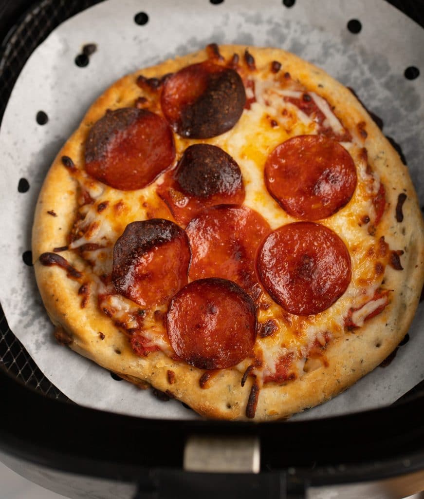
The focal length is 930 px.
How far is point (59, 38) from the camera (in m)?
0.458
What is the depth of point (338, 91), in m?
0.440
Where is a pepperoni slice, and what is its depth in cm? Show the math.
Pixel: (212, 323)
Opposite edges: (193, 281), (230, 366)
Size in pixels = √((230 − 193)² + (366 − 281)²) = 93 px
Actual size ≈ 3.9 cm
Depth = focal length × actual size ÷ size in pixels = 930 × 3.9 ÷ 93 = 39.0 cm
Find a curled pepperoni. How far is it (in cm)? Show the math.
Pixel: (310, 176)
Opposite edges: (266, 166), (355, 186)
Size in pixels = √((355 − 266)² + (186 − 166)²) = 91 px
Actual size ≈ 4.1 cm
Depth = focal length × actual size ÷ size in pixels = 930 × 4.1 ÷ 91 = 41.9 cm
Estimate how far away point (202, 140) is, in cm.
42.8
